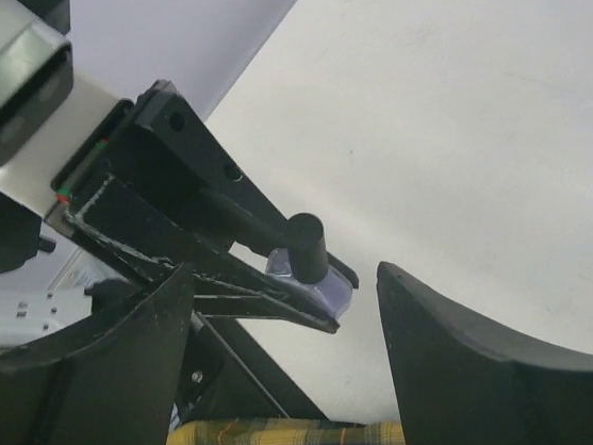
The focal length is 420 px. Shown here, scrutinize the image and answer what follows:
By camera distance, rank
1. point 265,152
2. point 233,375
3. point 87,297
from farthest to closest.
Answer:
point 265,152
point 233,375
point 87,297

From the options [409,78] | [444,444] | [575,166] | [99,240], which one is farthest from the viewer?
[409,78]

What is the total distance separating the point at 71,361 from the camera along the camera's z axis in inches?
2.61

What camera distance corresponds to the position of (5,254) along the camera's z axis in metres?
0.246

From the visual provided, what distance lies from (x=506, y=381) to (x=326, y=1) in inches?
29.71

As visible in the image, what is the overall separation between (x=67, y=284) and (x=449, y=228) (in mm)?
662

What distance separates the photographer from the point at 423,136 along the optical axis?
0.520 meters

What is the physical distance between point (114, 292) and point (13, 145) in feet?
1.218

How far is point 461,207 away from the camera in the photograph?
18.31 inches

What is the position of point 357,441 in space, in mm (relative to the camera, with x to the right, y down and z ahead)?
(56, 201, 380)

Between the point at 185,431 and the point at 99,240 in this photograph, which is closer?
the point at 99,240

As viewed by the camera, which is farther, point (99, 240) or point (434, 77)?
point (434, 77)

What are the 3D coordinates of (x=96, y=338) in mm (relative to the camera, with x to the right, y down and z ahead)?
(-40, 23, 81)

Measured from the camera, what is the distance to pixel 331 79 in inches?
24.76

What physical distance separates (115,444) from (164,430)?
0.034 meters

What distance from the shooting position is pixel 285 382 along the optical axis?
1.590 feet

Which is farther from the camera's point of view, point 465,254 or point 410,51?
point 410,51

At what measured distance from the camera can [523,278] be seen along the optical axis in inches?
16.15

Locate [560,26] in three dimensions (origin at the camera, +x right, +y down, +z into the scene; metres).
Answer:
(0.309, -0.230, 0.488)

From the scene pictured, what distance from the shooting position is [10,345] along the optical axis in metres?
0.404

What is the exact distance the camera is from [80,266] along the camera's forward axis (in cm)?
74.7

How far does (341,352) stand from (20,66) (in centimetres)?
42.0

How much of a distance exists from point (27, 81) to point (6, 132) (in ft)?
0.062
